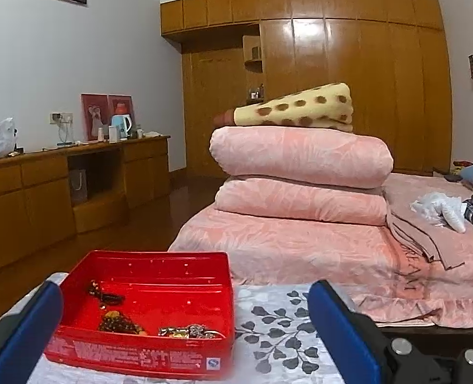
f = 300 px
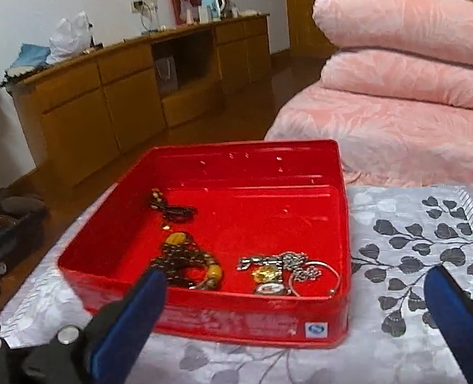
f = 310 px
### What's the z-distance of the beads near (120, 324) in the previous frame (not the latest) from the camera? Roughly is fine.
36 cm

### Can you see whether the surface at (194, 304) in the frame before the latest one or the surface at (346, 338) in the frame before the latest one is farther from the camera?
the surface at (194, 304) in the frame before the latest one

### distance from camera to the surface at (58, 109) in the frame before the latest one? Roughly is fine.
208 cm

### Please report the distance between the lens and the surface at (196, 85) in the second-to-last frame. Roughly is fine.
401 cm

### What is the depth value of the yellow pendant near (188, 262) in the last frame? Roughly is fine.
30 cm

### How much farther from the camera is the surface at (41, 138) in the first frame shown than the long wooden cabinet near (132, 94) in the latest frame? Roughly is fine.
29 cm

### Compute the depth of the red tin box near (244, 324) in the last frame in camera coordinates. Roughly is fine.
21 cm

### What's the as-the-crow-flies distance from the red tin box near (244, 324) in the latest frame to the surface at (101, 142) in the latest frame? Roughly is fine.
160 cm

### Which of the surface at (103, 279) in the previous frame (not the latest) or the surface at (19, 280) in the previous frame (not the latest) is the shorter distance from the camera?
the surface at (103, 279) in the previous frame (not the latest)

